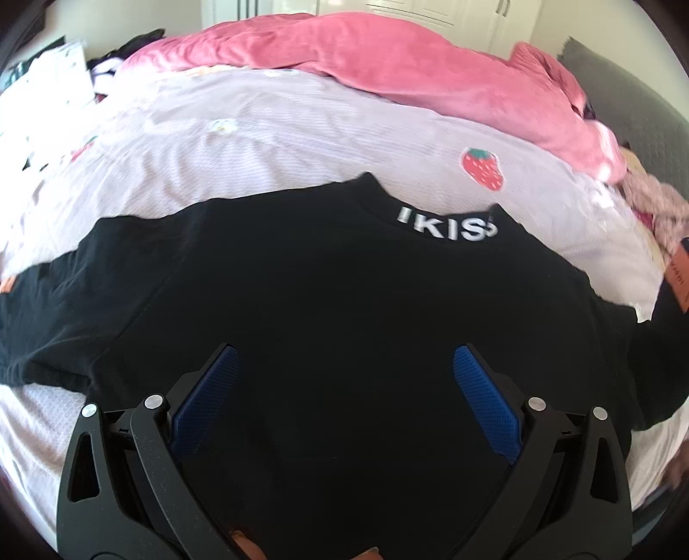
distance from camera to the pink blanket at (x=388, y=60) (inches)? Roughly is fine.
12 inches
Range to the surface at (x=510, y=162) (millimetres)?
287 millimetres
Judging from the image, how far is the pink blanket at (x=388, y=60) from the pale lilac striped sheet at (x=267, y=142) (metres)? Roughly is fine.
0.26 metres
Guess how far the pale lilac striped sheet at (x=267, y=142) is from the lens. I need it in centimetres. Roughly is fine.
24 centimetres
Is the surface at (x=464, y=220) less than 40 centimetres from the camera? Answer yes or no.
yes
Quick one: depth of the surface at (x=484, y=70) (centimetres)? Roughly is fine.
28 centimetres
